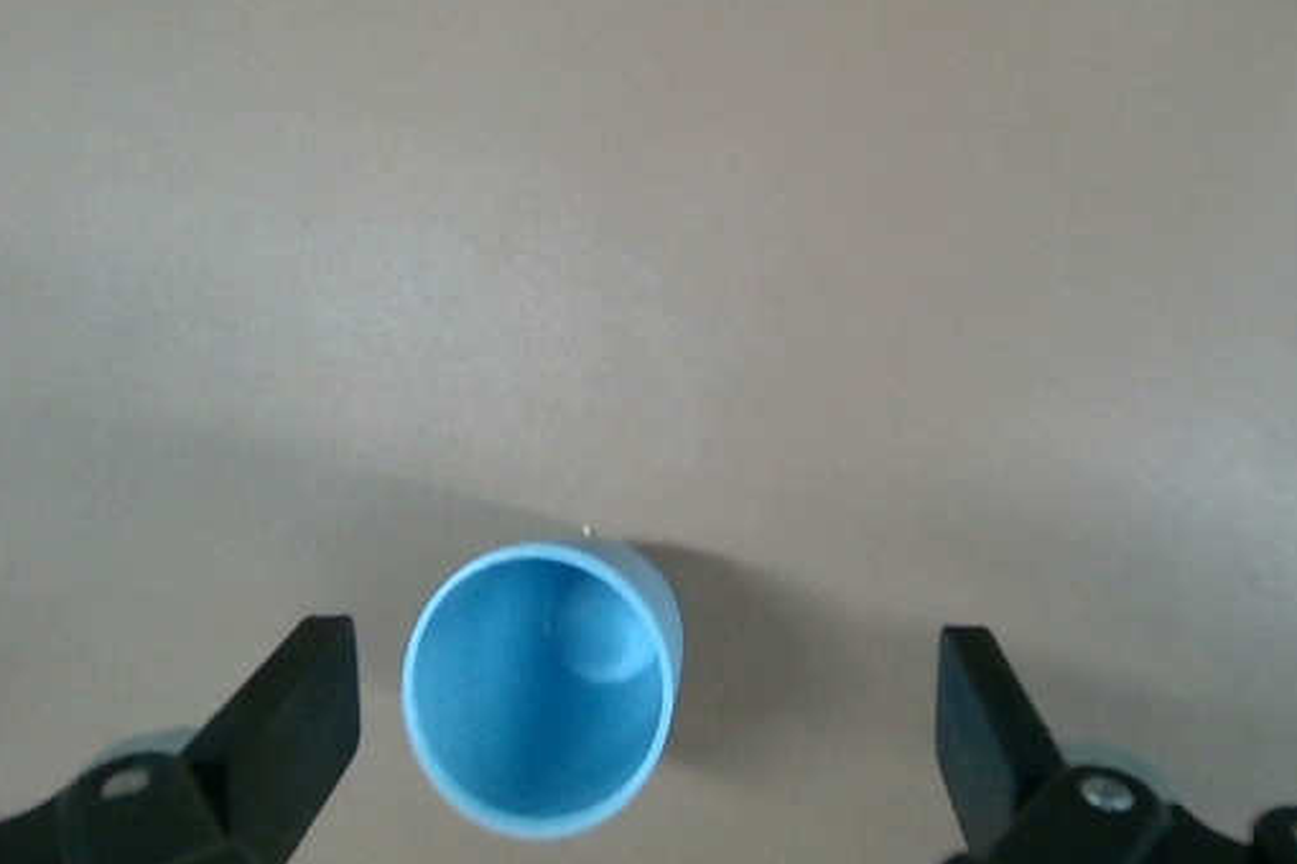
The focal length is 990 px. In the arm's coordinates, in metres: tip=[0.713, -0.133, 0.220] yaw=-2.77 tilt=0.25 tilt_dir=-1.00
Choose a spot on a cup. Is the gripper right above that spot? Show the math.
Cup: at (538, 691)
Spot straight below the gripper: (716, 554)
Gap right in the picture ≈ -0.064 m
Gap up in the picture ≈ -0.047 m
Picture right, in the arm's axes = (cos(yaw), sin(yaw)) = (cos(-2.77), sin(-2.77)) = (-0.932, -0.363)
Picture up, in the arm's axes = (-sin(yaw), cos(yaw)) = (0.363, -0.932)
Move = gap right × picture right + gap up × picture up = -0.064 × (-0.932, -0.363) + (-0.047) × (0.363, -0.932) = (0.043, 0.067) m
New position = tip + move = (0.713, -0.133) + (0.043, 0.067) = (0.756, -0.066) m
Length of the move = √(0.043² + 0.067²) = 0.080 m
Lined up (within 0.02 m)? 0.080 ≥ 0.02, so no
